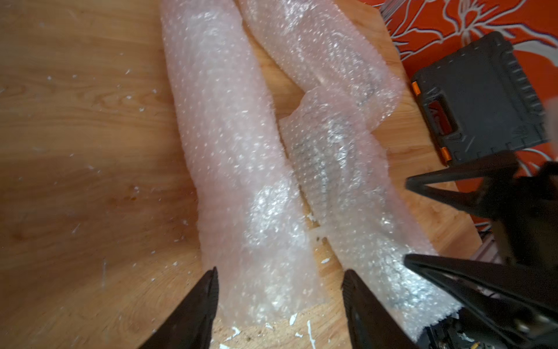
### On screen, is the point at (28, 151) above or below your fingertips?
Above

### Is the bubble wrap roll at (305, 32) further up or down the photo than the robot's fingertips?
Up

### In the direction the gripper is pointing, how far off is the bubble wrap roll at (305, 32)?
Roughly 0.264 m

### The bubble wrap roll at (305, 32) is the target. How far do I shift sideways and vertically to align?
0.033 m right, then 0.125 m up

